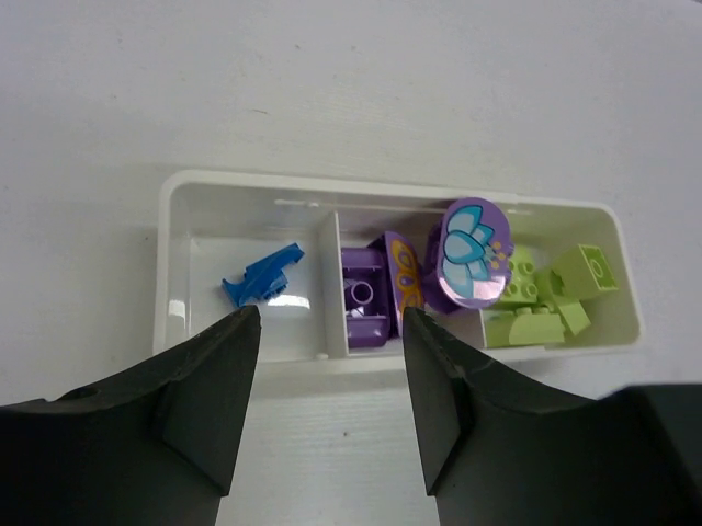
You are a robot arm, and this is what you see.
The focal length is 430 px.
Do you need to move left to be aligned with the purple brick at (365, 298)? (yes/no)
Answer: No.
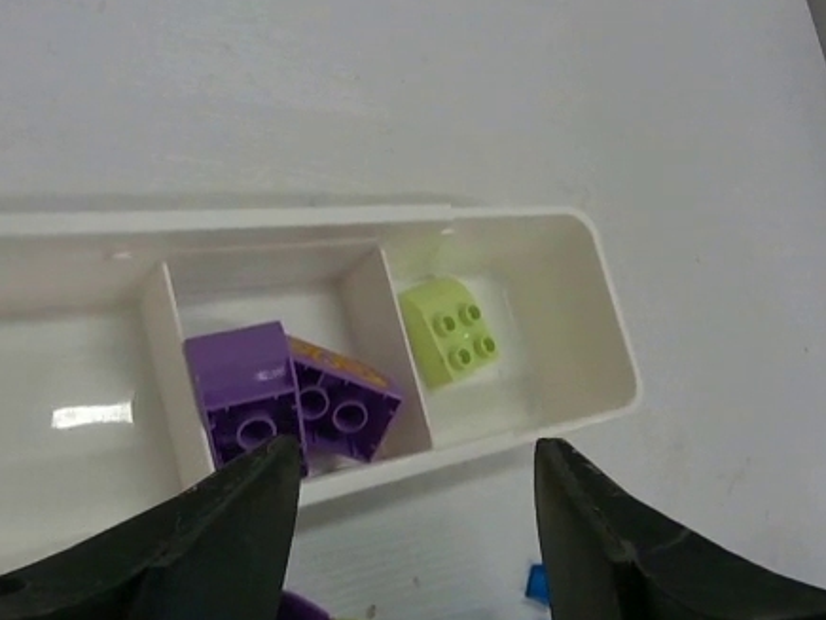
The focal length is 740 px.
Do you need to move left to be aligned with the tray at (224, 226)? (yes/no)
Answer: Yes.
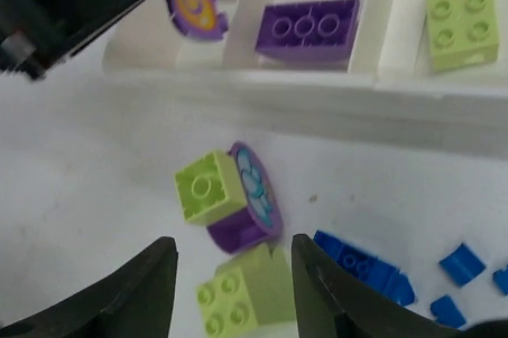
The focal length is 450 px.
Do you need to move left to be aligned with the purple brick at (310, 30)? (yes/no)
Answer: No.
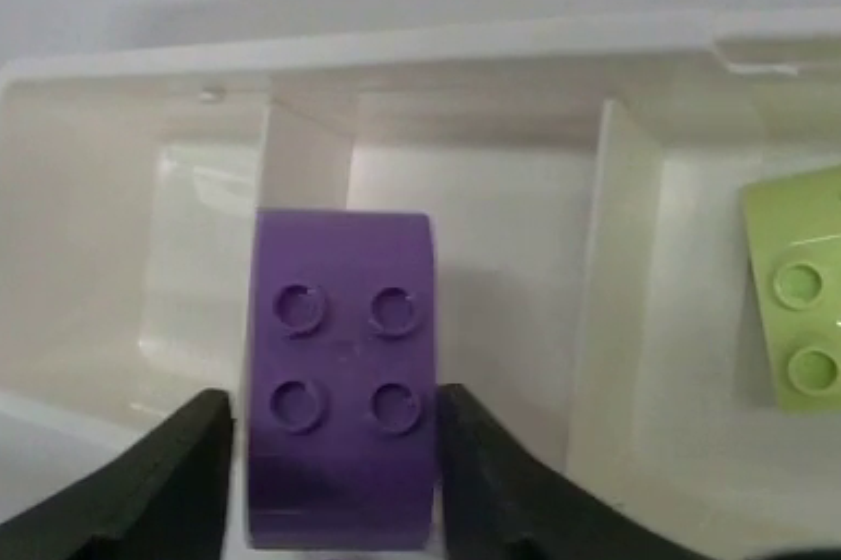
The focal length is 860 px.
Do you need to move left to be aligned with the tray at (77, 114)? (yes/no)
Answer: Yes.
